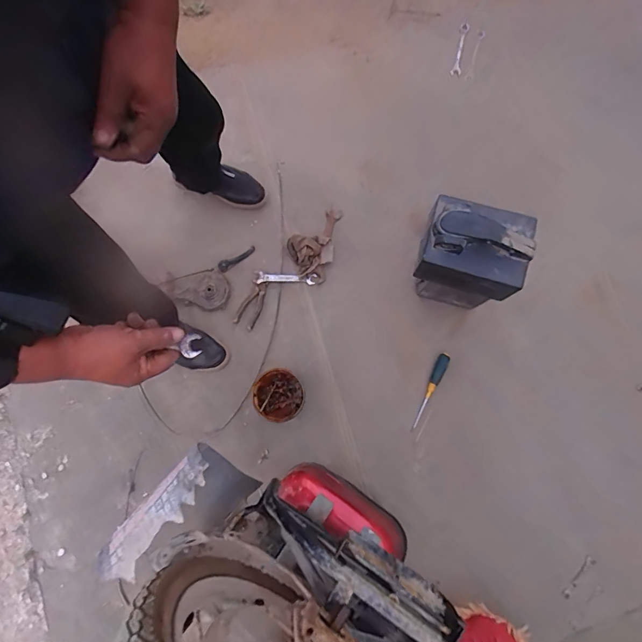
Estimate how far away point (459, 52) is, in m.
1.345
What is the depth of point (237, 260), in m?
1.147
